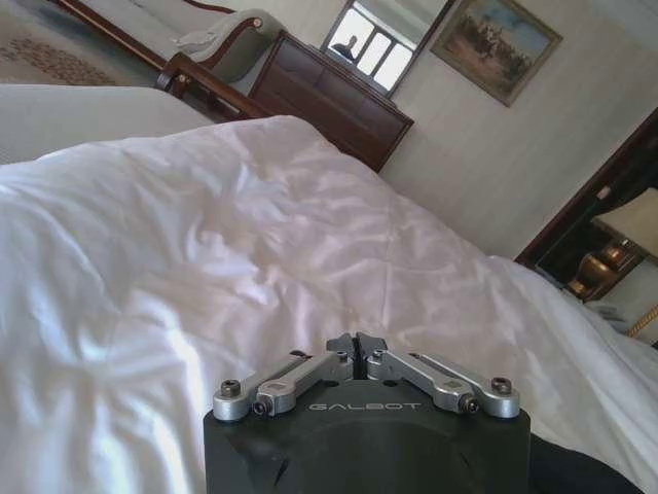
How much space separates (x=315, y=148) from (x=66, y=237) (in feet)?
3.576

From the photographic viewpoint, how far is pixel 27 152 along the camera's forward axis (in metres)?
0.744

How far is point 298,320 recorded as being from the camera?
0.478 meters

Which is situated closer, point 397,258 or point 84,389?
point 84,389

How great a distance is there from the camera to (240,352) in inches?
14.94

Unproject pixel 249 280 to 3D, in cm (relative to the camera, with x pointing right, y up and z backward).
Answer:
(-9.9, -3.3, -49.3)

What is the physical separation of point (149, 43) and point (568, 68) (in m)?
3.080

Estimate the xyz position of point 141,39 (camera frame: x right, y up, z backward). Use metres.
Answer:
(-1.258, 1.416, -2.663)

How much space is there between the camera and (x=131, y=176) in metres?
0.456

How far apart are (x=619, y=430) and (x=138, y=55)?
323.6cm

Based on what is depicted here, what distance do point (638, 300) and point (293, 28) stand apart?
303.5 cm

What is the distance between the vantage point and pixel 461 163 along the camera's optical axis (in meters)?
3.451

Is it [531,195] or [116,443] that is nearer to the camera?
[116,443]

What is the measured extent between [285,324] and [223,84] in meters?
1.422

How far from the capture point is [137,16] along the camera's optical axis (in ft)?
9.149

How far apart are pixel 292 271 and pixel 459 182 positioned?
3206 mm

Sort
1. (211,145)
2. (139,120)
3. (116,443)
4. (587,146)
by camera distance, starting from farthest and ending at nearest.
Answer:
(587,146)
(139,120)
(211,145)
(116,443)

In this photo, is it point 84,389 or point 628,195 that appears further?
point 628,195

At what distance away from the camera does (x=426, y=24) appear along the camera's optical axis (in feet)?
10.115

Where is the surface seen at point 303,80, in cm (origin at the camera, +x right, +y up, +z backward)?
(-19.6, 124.0, -290.8)

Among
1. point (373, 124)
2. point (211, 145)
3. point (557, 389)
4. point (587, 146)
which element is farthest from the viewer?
point (587, 146)

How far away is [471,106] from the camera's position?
10.771 feet

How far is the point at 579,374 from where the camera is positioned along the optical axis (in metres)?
1.039
